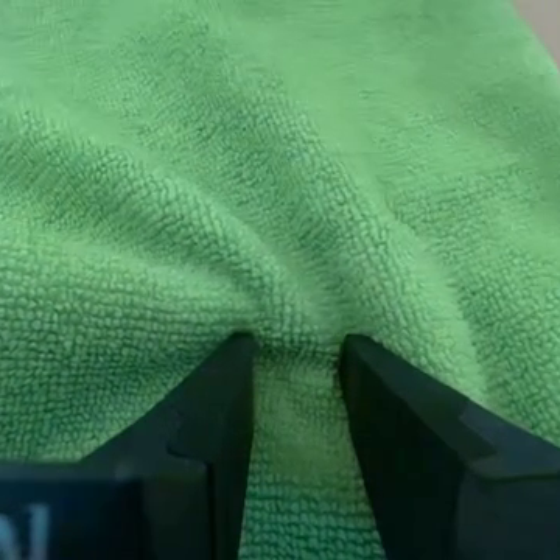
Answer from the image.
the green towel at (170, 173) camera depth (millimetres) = 124
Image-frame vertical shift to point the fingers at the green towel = up
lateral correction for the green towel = left
